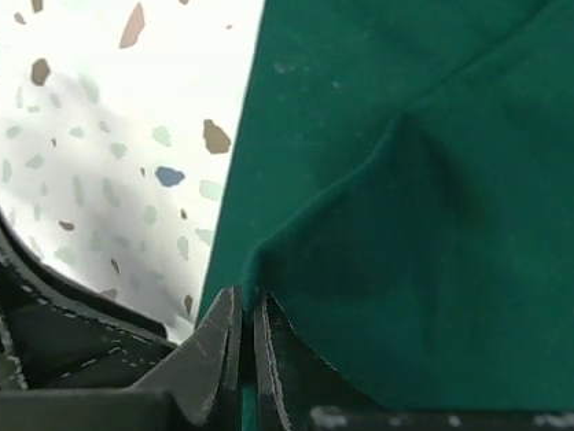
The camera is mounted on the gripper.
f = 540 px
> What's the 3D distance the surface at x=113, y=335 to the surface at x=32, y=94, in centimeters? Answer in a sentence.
The real-world distance between the surface at x=113, y=335 and the surface at x=32, y=94 is approximately 16.6 centimetres.
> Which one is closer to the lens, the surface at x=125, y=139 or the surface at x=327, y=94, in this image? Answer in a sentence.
Of the surface at x=125, y=139 and the surface at x=327, y=94, the one in front from the camera's view is the surface at x=327, y=94.
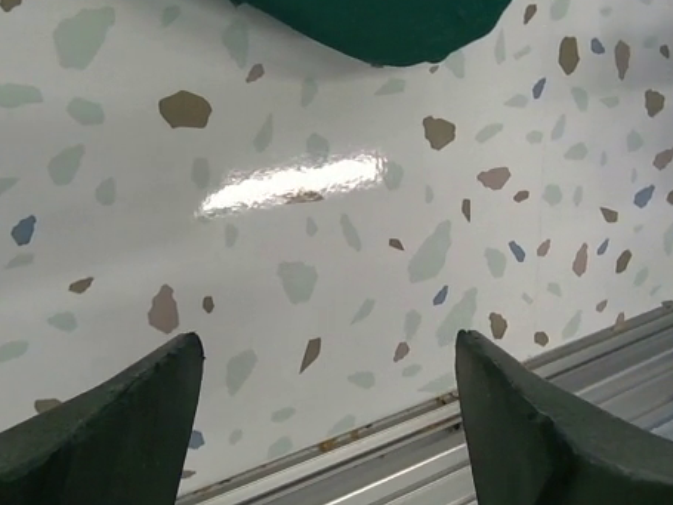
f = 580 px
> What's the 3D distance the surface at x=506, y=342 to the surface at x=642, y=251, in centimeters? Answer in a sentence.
The real-world distance between the surface at x=506, y=342 and the surface at x=642, y=251 is approximately 11.6 centimetres.
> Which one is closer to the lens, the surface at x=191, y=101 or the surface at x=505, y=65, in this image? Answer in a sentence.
Of the surface at x=191, y=101 and the surface at x=505, y=65, the one in front from the camera's view is the surface at x=191, y=101.
